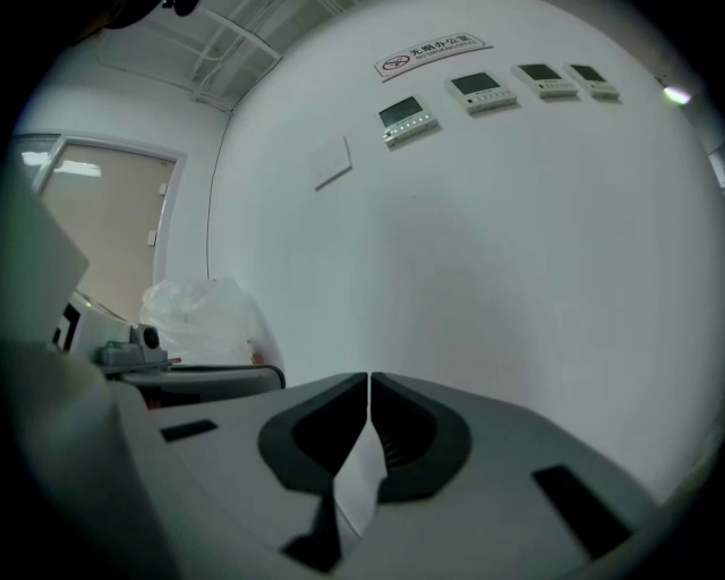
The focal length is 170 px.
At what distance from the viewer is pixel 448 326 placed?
19.7cm

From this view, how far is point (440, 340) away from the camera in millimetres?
201

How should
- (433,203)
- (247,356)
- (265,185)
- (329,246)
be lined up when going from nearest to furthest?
(433,203) → (329,246) → (247,356) → (265,185)

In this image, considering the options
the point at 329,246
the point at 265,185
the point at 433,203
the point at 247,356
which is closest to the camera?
the point at 433,203

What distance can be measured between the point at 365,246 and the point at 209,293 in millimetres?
328

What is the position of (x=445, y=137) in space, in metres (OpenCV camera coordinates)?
(0.113, -0.214, 0.186)

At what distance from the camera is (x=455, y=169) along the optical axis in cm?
18.5

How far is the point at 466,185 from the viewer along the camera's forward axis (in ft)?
0.591

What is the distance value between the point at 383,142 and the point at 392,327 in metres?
0.295

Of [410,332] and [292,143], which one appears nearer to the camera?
[410,332]

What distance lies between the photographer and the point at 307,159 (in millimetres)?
318

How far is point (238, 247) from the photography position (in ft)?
1.564

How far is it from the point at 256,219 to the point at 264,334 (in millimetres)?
317

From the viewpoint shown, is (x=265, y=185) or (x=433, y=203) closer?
(x=433, y=203)

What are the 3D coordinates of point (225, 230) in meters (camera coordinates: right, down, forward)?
(-0.554, -0.228, 0.554)

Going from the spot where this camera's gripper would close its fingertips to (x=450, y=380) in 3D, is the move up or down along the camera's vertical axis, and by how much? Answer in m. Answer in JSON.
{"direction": "down", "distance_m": 0.065}

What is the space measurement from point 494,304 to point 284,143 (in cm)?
59.8

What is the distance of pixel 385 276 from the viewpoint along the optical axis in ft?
0.775

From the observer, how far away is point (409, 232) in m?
0.219

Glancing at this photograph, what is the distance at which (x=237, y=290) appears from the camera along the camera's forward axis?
1.228 feet

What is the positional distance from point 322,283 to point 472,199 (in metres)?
0.257

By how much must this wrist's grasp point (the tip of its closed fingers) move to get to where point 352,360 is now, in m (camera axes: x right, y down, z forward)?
(-0.014, 0.064, 0.158)

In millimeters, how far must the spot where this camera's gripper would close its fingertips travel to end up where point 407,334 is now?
131

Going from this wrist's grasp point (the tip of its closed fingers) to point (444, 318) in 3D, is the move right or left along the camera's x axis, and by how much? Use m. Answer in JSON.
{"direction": "right", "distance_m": 0.103}

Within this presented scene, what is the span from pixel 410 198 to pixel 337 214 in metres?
0.125

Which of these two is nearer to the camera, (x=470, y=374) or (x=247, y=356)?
(x=470, y=374)

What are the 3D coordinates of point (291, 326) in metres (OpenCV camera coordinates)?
(-0.154, 0.081, 0.337)
